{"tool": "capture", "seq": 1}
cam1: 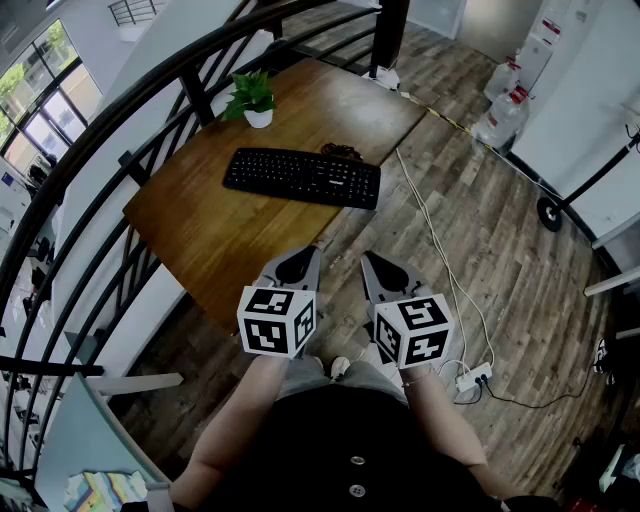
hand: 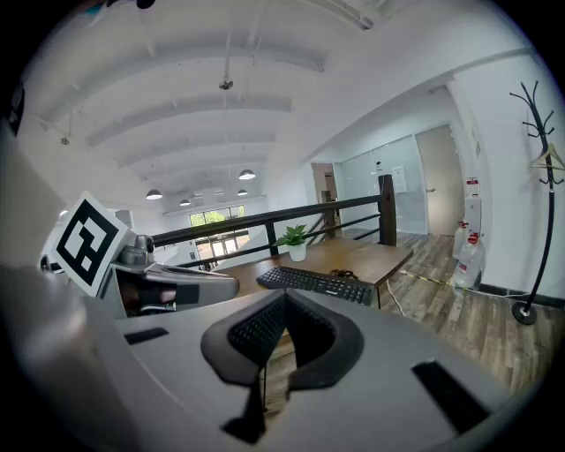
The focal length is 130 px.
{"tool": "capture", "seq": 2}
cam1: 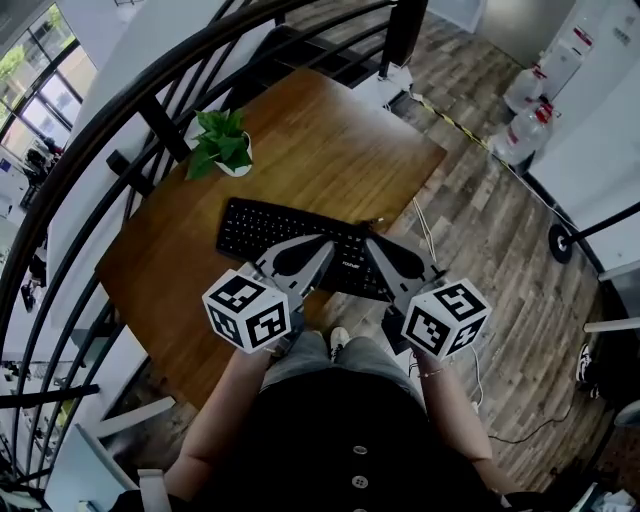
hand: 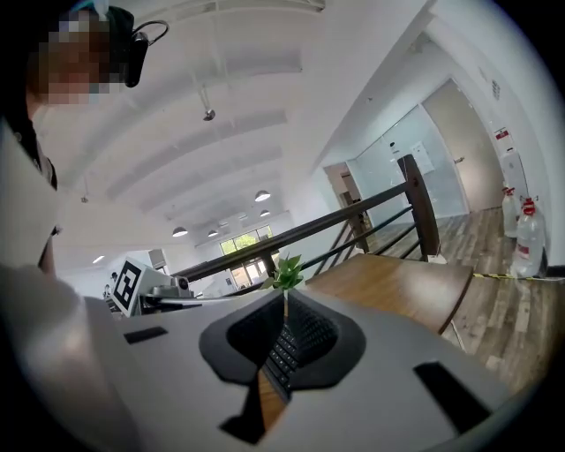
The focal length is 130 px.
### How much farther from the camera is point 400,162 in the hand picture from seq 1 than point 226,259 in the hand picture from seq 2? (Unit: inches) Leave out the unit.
72.3

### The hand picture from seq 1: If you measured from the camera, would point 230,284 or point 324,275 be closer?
point 230,284

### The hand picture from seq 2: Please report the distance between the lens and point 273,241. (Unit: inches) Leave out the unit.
29.9

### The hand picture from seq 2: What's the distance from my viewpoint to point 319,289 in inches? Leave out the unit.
22.4

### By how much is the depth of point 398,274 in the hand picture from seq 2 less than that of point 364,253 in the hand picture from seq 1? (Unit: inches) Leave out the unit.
9.8

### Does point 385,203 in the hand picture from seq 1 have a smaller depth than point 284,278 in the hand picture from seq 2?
No

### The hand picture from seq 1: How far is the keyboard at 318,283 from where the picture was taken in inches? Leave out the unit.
17.0

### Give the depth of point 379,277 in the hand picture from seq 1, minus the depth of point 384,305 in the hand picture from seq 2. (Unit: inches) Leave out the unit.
4.1

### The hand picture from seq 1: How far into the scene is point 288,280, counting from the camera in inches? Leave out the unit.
19.5

